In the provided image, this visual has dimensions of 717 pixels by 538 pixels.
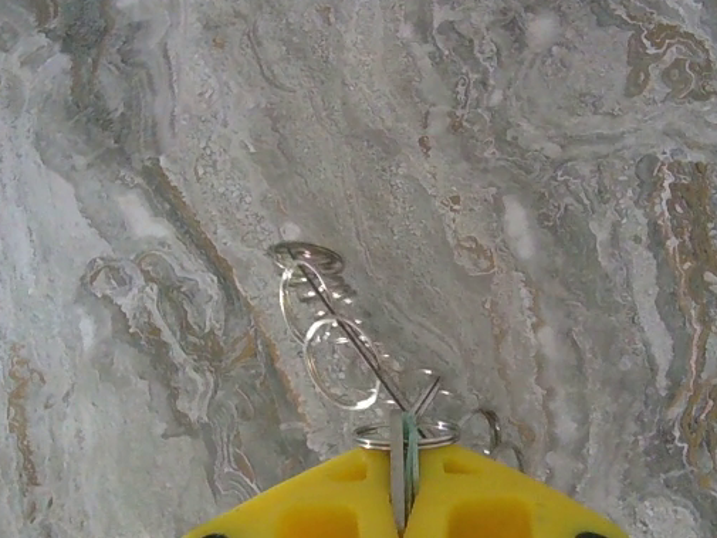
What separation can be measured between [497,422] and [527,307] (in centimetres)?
5.5

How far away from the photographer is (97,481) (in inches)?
10.79

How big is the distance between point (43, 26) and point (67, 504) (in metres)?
0.267

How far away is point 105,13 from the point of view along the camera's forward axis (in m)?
0.330

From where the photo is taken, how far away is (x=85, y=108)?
0.318 meters

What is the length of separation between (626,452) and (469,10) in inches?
9.35

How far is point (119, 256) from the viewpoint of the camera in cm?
29.7

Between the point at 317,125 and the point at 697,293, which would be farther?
the point at 317,125

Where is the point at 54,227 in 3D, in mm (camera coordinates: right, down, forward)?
(-162, -22, 306)

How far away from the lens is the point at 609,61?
27.8cm

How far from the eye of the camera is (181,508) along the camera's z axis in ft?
0.871

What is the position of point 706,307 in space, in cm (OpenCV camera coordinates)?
(16.2, 1.8, 24.7)

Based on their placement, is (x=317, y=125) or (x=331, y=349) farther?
(x=317, y=125)

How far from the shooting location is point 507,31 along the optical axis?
29.0 cm

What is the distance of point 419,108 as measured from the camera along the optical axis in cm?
28.9

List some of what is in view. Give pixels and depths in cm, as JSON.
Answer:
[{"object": "small pale teal key", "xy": [405, 449], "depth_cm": 8.5}]

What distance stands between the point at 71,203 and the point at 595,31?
0.295 metres
